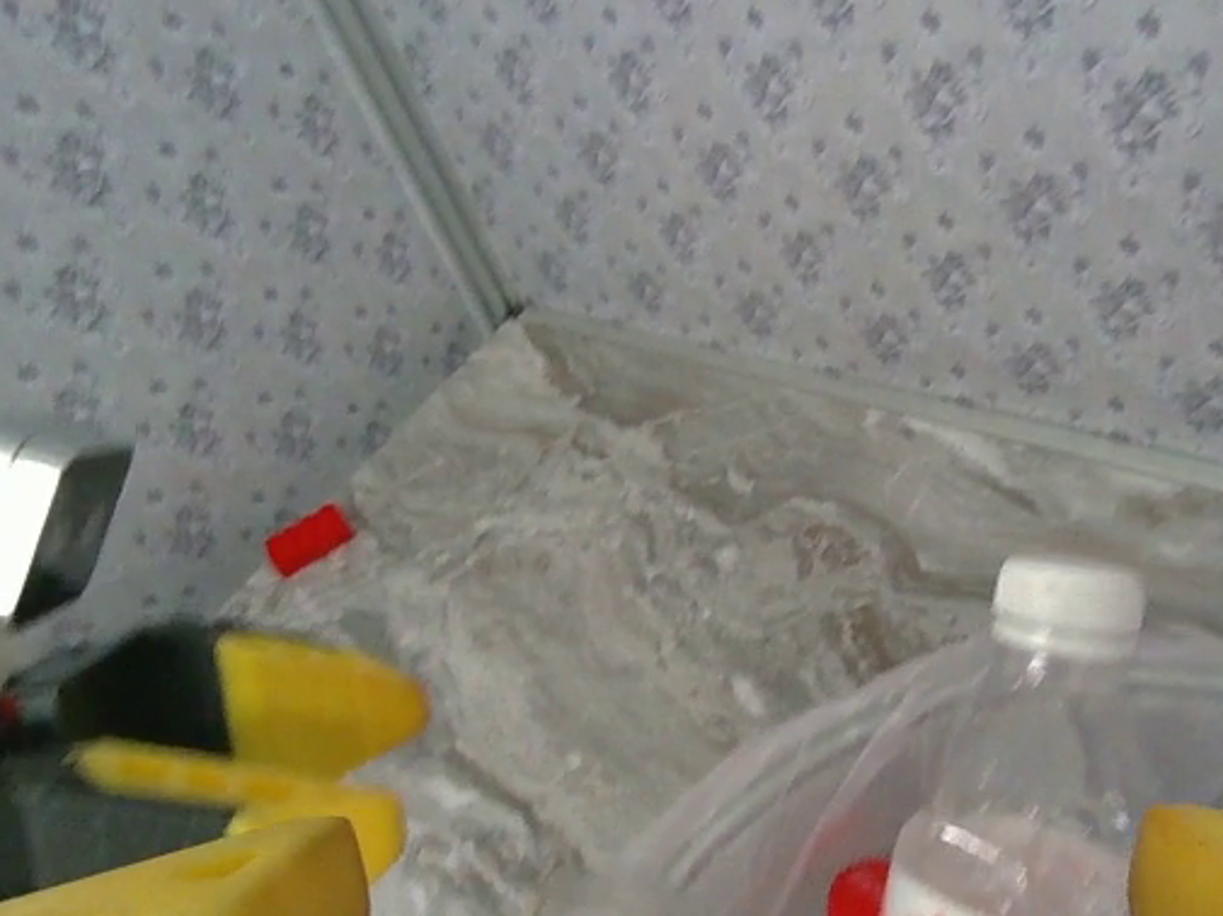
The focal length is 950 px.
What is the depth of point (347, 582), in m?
0.731
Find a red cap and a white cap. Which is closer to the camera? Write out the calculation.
Red cap: pixel (313, 536), depth ≈ 74.7 cm
White cap: pixel (1066, 607), depth ≈ 21.0 cm
Compare the depths: 21.0 < 74.7
Answer: white cap
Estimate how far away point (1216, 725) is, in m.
0.234
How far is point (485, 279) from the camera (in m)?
0.928
